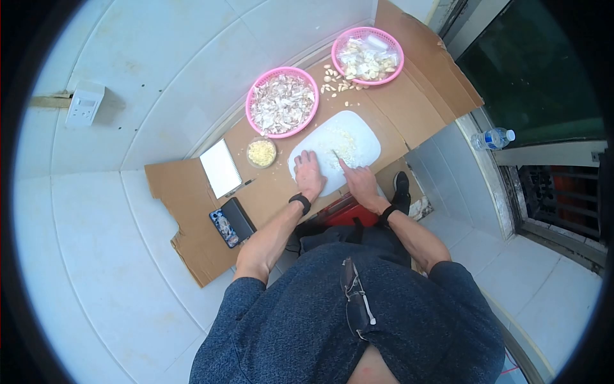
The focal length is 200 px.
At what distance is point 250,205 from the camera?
0.72 m

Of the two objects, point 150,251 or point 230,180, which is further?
point 230,180

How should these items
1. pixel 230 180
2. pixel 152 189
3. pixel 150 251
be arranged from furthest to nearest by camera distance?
pixel 230 180 > pixel 152 189 > pixel 150 251

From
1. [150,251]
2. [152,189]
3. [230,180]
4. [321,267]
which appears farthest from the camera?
[230,180]

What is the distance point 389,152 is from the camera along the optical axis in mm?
628

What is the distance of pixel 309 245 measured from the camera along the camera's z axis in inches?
22.02

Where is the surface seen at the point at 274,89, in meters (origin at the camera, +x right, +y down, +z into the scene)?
(-0.133, -0.370, 0.585)

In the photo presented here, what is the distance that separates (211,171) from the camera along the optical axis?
0.72 m

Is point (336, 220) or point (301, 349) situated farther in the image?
point (336, 220)

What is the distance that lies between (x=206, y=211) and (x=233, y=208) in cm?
10.9

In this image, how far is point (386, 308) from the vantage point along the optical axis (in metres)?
0.20

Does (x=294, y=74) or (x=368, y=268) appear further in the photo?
(x=294, y=74)

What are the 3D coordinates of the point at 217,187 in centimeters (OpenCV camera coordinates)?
(-38.8, -4.3, 72.8)

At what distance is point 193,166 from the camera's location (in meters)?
0.69

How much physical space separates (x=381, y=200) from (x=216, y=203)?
61.3 centimetres

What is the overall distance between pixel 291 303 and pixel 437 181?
1135 millimetres

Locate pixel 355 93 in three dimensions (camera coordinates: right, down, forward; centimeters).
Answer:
(15.1, -37.4, 62.1)

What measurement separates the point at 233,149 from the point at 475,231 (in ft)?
4.05

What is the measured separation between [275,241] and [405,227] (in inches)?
12.71

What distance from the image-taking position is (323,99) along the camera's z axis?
635 mm

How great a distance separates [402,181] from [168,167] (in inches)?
55.59

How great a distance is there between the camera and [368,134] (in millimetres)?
629

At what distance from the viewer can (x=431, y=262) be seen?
1.218 ft
